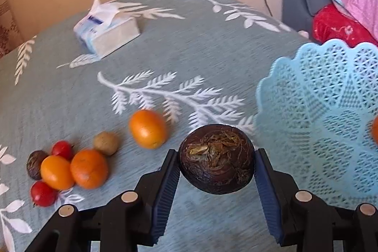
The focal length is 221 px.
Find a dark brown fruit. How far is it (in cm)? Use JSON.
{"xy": [216, 159], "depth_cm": 10.5}
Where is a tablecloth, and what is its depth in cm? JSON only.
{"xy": [183, 55], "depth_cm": 33.0}
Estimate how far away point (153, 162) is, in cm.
20.8
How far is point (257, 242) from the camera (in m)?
0.144
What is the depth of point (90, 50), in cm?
37.9
